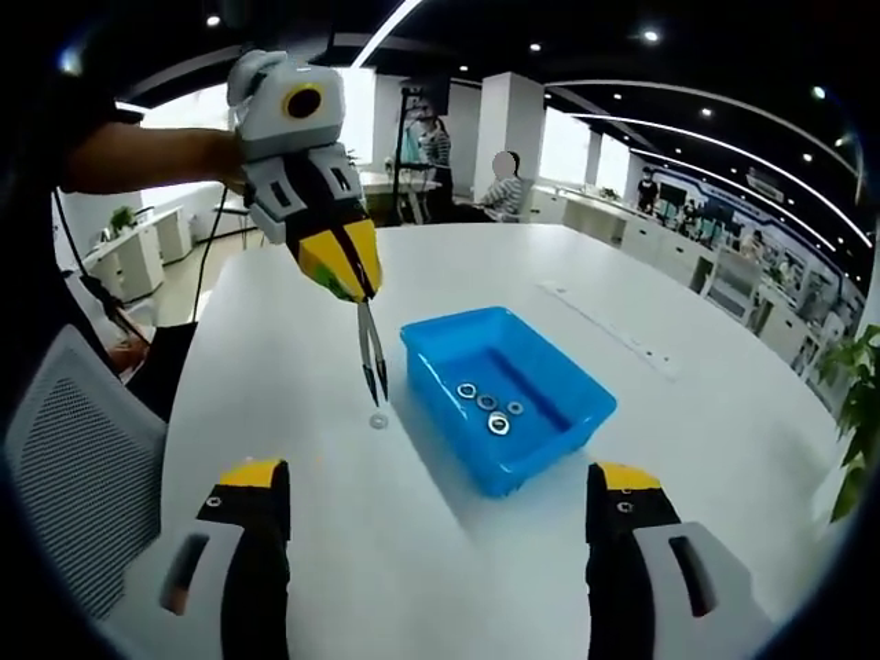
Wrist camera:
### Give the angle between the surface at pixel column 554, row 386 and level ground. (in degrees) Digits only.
81

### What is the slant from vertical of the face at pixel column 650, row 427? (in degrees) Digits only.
90

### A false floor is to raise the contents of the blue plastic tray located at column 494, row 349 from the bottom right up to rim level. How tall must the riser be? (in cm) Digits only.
5

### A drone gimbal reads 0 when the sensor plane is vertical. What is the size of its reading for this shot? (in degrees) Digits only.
33

